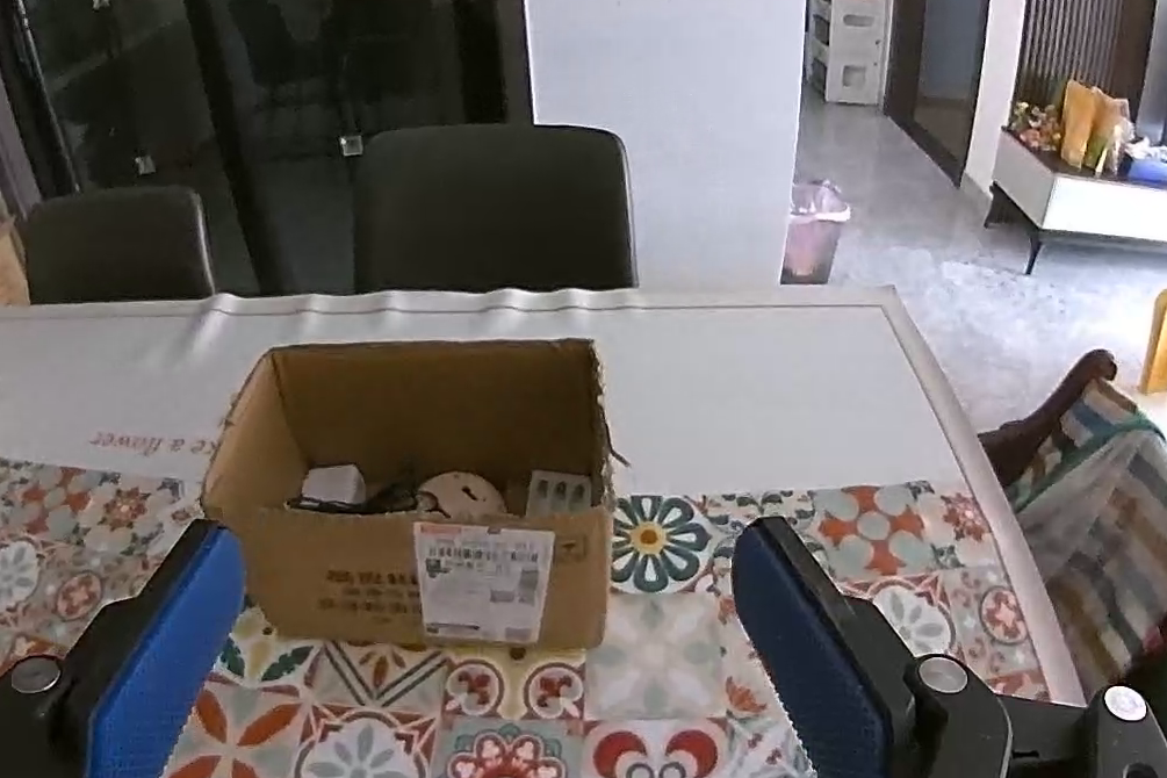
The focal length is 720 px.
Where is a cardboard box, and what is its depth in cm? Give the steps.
Pixel: (415, 415)
Edges: (407, 343), (407, 645)
Size in pixels = 645 - 343 = 302 px
Real size: about 20.6 cm
Distance = focal length * real size / size in pixels = 720 * 20.6 / 302 = 49.1 cm
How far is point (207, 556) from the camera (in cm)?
11.0
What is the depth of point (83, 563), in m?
0.533
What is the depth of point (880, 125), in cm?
309.5
